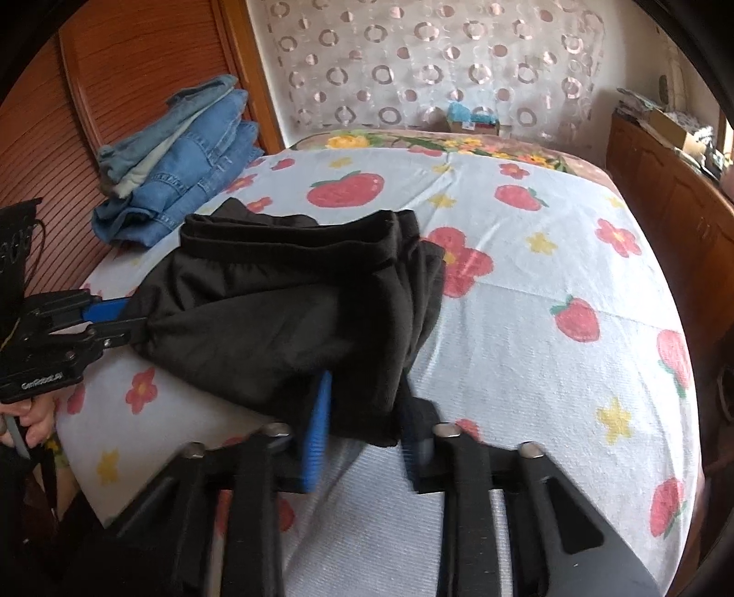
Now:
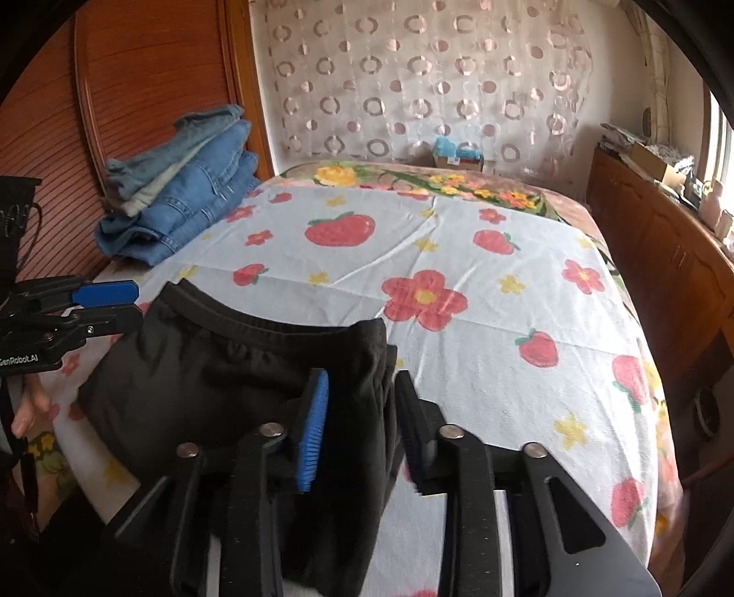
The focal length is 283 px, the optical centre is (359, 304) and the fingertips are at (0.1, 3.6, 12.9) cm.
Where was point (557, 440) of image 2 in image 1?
[600, 432]
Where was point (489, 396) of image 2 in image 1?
[520, 377]
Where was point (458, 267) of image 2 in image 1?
[479, 224]
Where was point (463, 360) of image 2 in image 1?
[489, 332]
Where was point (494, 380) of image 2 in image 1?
[527, 358]
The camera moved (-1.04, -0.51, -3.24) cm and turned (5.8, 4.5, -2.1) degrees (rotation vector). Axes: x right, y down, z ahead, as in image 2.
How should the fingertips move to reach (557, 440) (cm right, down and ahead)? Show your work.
Same point in image 1: (600, 432)
Lens distortion: too large to triangulate
Estimated depth ≈ 12.4 cm
Right of the camera ≈ 12.0 cm
Down from the camera ≈ 8.2 cm
Offset = (right, down, depth) − fingertips = (12.0, 8.2, 12.4) − (0.1, 3.6, 12.9) = (11.9, 4.6, -0.5) cm
Between the fingers? no
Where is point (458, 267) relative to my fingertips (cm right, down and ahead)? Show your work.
Same point in image 1: (479, 224)
Lens distortion: small
With the camera's turn undone = (479, 224) rotated by (-5.8, -4.5, 2.1) degrees = (453, 260)
Shift in y = 260 − 267 = -7 px, too small to triangulate
Estimated depth ≈ 24.6 cm
Right of the camera ≈ 9.1 cm
Down from the camera ≈ -3.4 cm
Offset = (right, down, depth) − fingertips = (9.1, -3.4, 24.6) − (0.1, 3.6, 12.9) = (9.0, -7.0, 11.7) cm
Between the fingers? no
